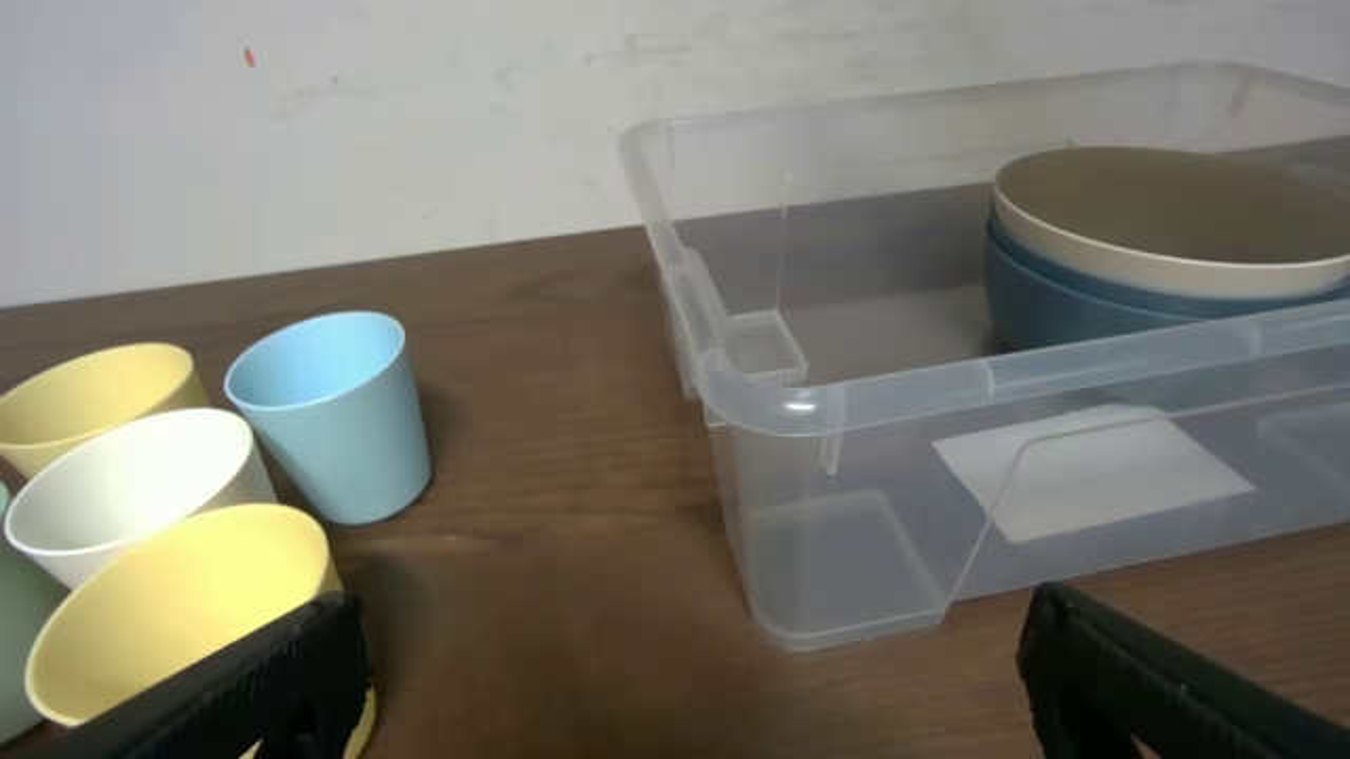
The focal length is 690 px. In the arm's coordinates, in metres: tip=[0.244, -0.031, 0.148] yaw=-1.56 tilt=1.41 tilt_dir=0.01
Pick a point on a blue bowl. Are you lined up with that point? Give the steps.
Blue bowl: pixel (1076, 306)
Going straight down, the gripper lands: below the picture
Error right in the picture ≈ 0.191 m
Error up in the picture ≈ 0.231 m
Picture right, in the arm's axes = (cos(yaw), sin(yaw)) = (cos(-1.56), sin(-1.56)) = (0.011, -1.000)
Picture up, in the arm's axes = (-sin(yaw), cos(yaw)) = (1.000, 0.011)
Move = error right · picture right + error up · picture up = 0.191 · (0.011, -1.000) + 0.231 · (1.000, 0.011) = (0.233, -0.188) m
Goal = tip + move = (0.244, -0.031) + (0.233, -0.188) = (0.477, -0.219) m
Length of the move = √(0.233² + (-0.188)²) = 0.299 m
Lined up (within 0.02 m)? 0.299 ≥ 0.02, so no
